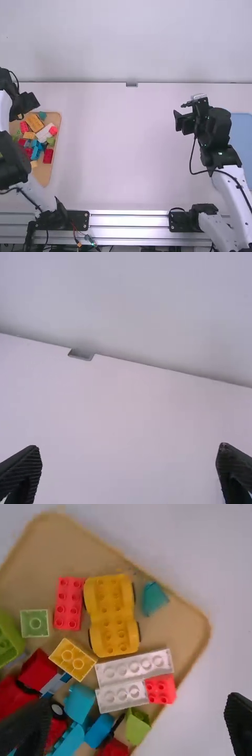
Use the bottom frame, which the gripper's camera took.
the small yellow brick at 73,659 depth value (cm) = 25.7
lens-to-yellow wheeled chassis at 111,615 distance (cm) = 25.5
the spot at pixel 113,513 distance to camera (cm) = 27.7
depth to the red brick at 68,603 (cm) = 26.4
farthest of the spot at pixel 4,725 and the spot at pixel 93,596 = spot at pixel 93,596
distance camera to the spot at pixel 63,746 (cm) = 24.8
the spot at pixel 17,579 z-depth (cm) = 27.7
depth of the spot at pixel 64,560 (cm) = 27.6
